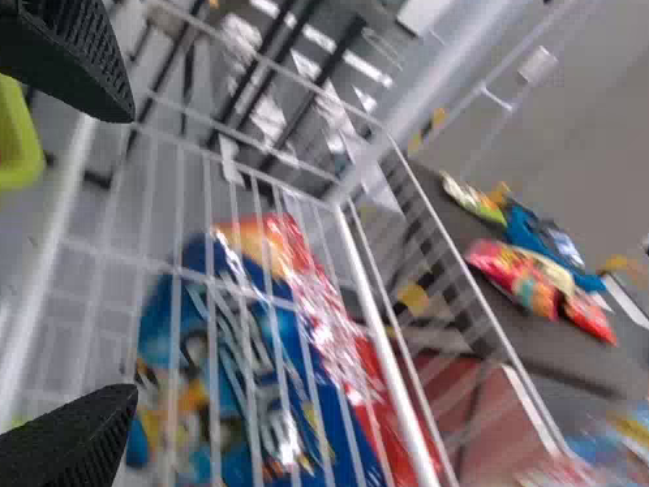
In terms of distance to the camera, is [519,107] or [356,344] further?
[519,107]

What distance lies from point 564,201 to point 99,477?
1.993 m

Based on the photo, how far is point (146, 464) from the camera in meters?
0.394

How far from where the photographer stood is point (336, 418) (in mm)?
369

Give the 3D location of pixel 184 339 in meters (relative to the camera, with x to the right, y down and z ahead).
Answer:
(-0.117, 0.080, 0.432)

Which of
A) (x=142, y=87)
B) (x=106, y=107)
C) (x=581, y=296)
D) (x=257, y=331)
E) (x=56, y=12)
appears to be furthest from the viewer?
(x=142, y=87)

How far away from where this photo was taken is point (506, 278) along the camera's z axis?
114.0cm

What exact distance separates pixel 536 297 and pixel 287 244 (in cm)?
84.4

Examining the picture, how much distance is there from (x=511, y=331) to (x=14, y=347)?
98.2 centimetres

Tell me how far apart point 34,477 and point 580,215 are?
210.7 cm

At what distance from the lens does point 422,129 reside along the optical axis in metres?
2.363

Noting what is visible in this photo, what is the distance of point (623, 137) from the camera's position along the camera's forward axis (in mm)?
1711

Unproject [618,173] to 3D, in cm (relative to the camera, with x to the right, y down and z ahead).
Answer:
(106.3, -25.3, 181.7)

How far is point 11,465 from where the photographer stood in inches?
4.41

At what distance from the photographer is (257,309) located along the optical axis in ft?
1.340

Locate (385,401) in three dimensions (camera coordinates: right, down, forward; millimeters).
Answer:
(47, 123, 394)

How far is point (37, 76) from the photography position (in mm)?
137

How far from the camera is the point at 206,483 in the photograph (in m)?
0.360

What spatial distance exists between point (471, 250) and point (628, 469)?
104.1 centimetres

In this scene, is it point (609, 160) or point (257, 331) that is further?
point (609, 160)

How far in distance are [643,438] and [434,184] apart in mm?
1335

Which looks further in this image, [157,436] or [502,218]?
[502,218]

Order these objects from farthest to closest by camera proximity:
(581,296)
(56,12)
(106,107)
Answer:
(581,296)
(106,107)
(56,12)
